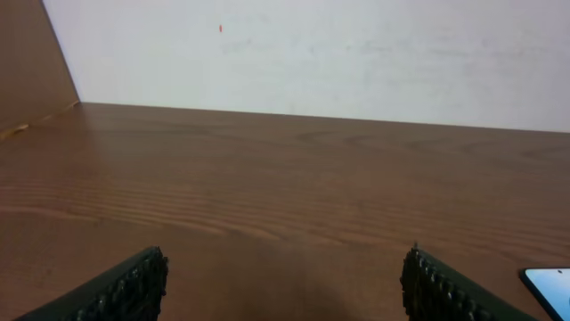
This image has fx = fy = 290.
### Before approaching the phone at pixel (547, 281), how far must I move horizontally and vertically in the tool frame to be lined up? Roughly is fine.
right by 10 inches / down by 6 inches

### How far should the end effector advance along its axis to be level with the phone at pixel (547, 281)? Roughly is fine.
5 inches

